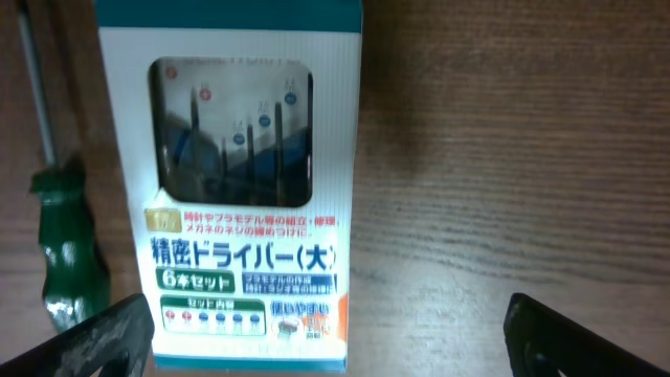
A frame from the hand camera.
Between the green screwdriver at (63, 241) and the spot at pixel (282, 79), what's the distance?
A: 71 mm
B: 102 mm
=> B: 102 mm
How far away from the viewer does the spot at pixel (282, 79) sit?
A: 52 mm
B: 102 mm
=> B: 102 mm
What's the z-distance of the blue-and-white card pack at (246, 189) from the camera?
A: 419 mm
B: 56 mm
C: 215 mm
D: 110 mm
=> D: 110 mm
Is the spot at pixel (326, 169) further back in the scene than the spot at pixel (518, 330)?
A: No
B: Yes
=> B: Yes
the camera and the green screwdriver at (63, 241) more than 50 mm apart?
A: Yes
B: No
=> A: Yes
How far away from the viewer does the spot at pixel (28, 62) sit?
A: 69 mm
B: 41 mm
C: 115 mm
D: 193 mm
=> C: 115 mm
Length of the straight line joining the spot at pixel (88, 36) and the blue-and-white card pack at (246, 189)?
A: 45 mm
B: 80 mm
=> B: 80 mm
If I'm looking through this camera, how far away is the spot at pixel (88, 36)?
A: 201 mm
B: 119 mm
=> B: 119 mm
